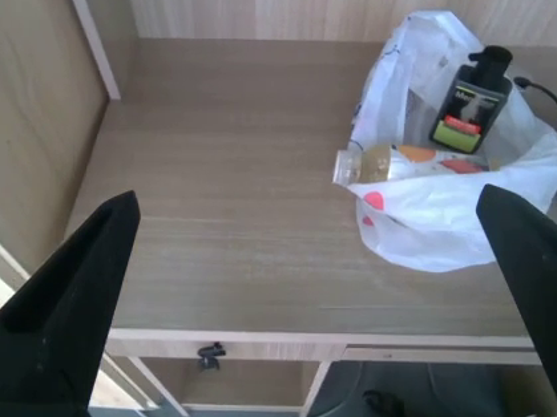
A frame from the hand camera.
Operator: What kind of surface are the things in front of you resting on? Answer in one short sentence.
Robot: They are on a flat surface with a light wood-grain finish.
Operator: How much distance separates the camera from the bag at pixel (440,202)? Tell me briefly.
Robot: Somewhere near 38.9 centimetres.
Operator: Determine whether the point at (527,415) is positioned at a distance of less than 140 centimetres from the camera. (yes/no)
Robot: yes
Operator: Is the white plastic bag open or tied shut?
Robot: Open
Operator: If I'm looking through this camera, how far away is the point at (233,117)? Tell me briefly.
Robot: It's 54.1 centimetres away.
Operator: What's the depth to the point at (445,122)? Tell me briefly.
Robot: 49.2 centimetres or so.
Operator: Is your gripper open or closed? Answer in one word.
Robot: Open
